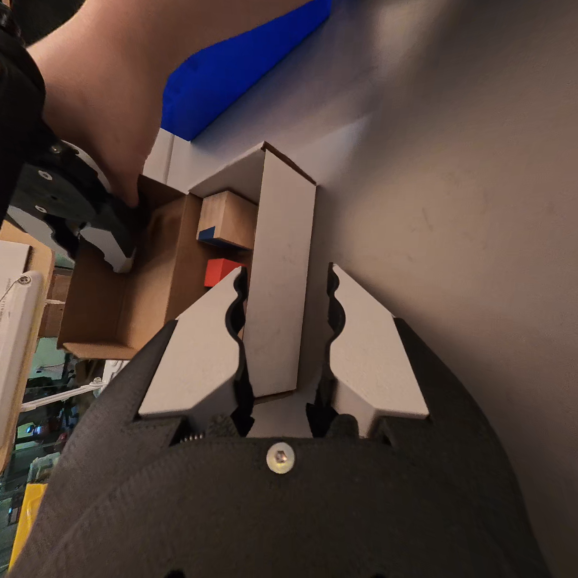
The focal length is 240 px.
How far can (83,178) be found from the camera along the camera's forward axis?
138 millimetres

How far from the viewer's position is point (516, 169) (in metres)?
0.106

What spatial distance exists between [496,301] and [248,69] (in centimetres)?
30.9

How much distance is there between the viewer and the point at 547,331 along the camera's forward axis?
0.092 m

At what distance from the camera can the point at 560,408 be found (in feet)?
0.283

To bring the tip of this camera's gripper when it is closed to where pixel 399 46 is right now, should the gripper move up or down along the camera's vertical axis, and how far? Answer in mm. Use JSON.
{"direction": "up", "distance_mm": 140}

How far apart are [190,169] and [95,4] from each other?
242 millimetres

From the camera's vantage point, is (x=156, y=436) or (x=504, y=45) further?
(x=504, y=45)

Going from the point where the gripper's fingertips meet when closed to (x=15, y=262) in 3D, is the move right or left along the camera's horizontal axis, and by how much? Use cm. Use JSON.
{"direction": "left", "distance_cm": 34.3}

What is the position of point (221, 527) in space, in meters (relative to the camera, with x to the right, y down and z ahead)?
(-0.011, 0.041, 0.041)

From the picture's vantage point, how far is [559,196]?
9.5 cm

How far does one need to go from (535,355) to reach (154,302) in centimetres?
24.1

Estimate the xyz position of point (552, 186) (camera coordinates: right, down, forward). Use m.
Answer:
(0.106, -0.041, 0.097)

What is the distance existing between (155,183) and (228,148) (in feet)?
0.426

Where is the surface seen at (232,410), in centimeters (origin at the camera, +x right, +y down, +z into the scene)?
(-1.8, 3.8, 7.6)

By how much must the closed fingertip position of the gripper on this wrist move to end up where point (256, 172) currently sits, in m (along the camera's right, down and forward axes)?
(-0.021, -0.065, 0.012)

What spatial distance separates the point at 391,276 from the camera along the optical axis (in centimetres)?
13.5

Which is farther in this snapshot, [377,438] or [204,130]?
[204,130]

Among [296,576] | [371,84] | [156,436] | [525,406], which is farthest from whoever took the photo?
[371,84]

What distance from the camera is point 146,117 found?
6.36 inches

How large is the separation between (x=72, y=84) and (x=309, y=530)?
0.219 metres

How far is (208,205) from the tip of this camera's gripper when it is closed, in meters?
0.100

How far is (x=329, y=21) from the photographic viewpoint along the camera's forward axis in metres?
0.204

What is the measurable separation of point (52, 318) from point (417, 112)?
2806 mm

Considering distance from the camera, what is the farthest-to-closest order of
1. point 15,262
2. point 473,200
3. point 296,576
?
point 15,262
point 473,200
point 296,576

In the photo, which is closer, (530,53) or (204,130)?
(530,53)

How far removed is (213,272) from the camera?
7.99 inches
